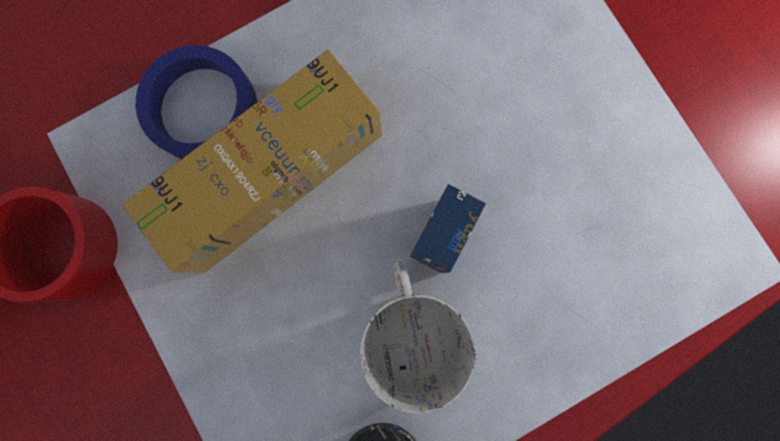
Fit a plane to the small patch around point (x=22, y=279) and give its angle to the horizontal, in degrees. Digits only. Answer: 90
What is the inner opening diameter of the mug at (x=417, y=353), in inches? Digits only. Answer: 3.1
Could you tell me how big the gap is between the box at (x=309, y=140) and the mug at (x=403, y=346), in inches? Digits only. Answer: 3.8
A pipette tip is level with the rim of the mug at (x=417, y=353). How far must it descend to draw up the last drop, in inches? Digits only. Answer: 2.9
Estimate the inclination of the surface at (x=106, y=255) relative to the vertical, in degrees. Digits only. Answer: 0
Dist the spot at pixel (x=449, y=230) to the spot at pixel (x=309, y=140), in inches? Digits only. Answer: 5.0
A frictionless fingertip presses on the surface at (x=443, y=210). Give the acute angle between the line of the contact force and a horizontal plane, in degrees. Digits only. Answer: 90
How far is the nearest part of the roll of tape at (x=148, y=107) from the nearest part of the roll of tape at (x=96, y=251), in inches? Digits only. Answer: 3.0
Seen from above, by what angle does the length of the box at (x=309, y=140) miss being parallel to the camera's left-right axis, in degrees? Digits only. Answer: 38
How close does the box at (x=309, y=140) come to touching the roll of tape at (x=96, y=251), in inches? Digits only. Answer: 1.7
